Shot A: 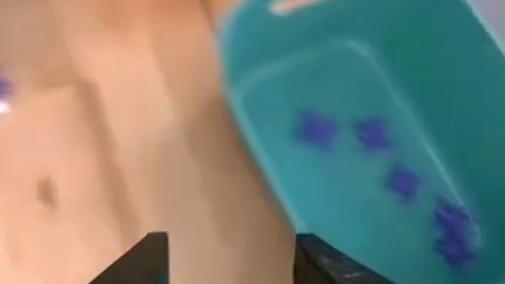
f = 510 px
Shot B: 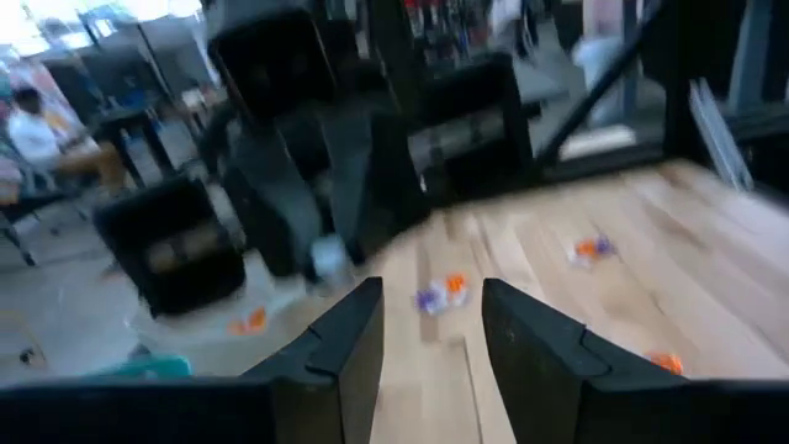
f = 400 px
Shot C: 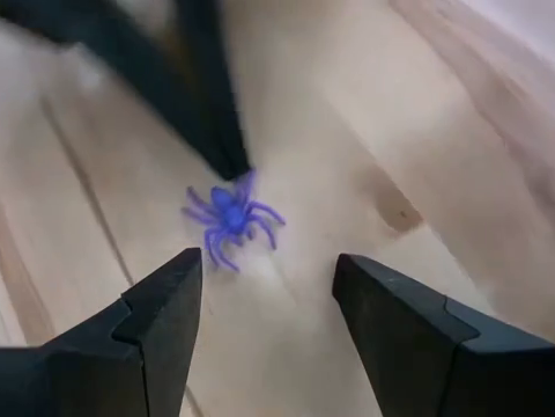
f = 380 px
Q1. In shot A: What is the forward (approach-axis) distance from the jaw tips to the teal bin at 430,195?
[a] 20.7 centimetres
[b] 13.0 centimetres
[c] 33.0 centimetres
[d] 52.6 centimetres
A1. [a] 20.7 centimetres

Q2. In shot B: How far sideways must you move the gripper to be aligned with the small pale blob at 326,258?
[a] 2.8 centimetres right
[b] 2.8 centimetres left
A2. [b] 2.8 centimetres left

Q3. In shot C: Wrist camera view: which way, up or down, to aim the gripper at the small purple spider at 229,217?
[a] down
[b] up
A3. [b] up

